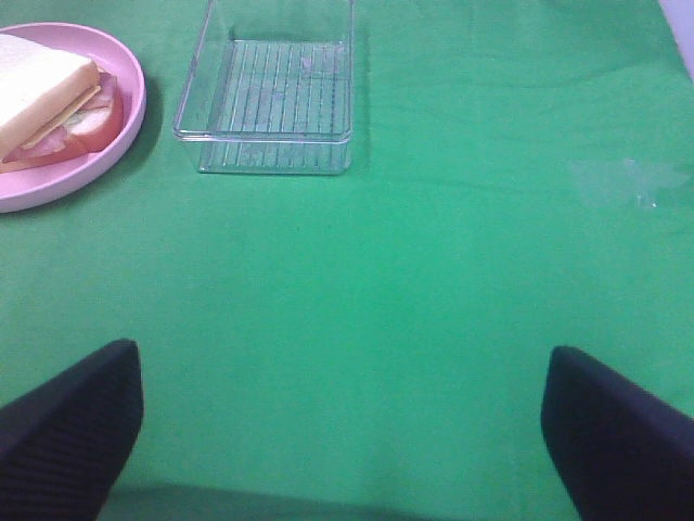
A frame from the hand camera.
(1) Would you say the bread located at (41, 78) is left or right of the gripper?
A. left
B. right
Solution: A
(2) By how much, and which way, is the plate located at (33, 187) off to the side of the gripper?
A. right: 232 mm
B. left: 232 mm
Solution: B
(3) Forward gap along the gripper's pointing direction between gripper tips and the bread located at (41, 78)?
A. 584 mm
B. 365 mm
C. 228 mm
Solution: B
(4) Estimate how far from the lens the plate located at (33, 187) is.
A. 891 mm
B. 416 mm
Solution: B
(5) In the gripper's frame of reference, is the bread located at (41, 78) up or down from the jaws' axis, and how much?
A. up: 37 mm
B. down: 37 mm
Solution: A
